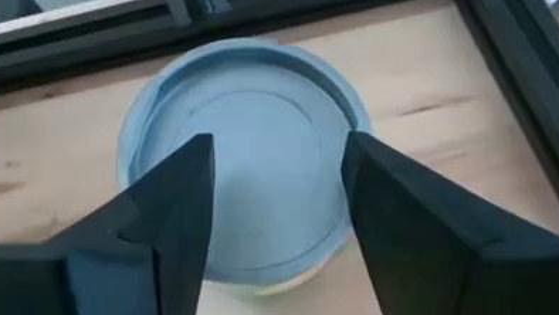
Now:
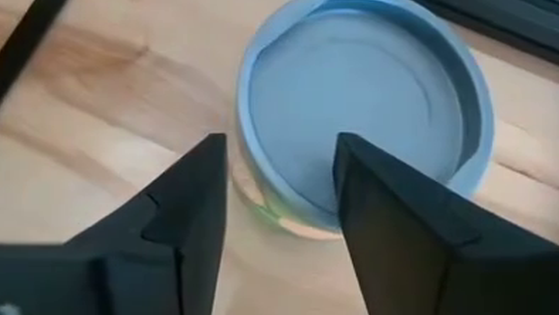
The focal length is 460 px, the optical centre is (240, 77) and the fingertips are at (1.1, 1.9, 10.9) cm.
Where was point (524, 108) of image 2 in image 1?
[390, 55]
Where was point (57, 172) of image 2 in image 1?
out of view
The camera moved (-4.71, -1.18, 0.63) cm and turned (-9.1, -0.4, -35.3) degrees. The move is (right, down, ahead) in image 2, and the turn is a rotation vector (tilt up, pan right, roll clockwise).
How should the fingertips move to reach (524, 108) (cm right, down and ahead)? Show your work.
Match in image 1: (390, 55)
Lens distortion: small
With the camera's turn undone = (390, 55) rotated by (9.1, 0.4, 35.3) degrees = (401, 78)
Disparity in x = 401 − 524 = -123 px
Pixels from centre = 401 − 240 = 161 px
Depth = (focal length × move right − pixels from centre × move ahead) ÷ disparity = (460 × (-4.71) − 161 × 0.63) ÷ (-123) = (-2166.6 − 101.43) ÷ (-123) = -2268.03 ÷ (-123) = 18.4 cm
Right of the camera = (x − centre x) × depth ÷ focal length = (524 − 240) × 18.4 ÷ 460 = 11.4 cm
Down from the camera = (y − centre y) × depth ÷ focal length = (108 − 77) × 18.4 ÷ 460 = 1.2 cm
Offset = (right, down, depth) − fingertips = (11.4, 1.2, 18.4) − (1.1, 1.9, 10.9) = (10.3, -0.7, 7.5) cm
Would the fingertips close on that exact spot? no
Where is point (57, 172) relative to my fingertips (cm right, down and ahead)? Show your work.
Match in image 1: out of view, so can't triangulate
Estimated depth ≈ 15.7 cm
Right of the camera = (x − centre x) × depth ÷ focal length = (57 − 240) × 15.7 ÷ 460 = -6.2 cm
Down from the camera = (y − centre y) × depth ÷ focal length = (172 − 77) × 15.7 ÷ 460 = 3.2 cm
Offset = (right, down, depth) − fingertips = (-6.2, 3.2, 15.7) − (1.1, 1.9, 10.9) = (-7.3, 1.3, 4.8) cm
Would the fingertips close on that exact spot? no
